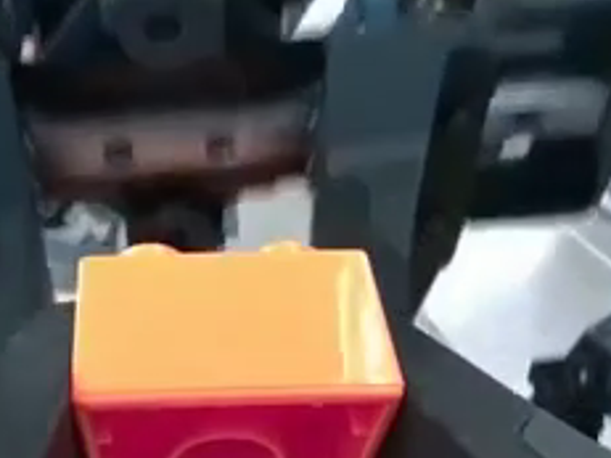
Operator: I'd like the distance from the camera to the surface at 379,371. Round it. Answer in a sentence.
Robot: The depth is 9 centimetres.
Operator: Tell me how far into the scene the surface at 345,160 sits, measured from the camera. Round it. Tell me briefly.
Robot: Estimated at 15 centimetres.
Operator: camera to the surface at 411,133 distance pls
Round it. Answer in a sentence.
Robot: Its depth is about 15 centimetres.
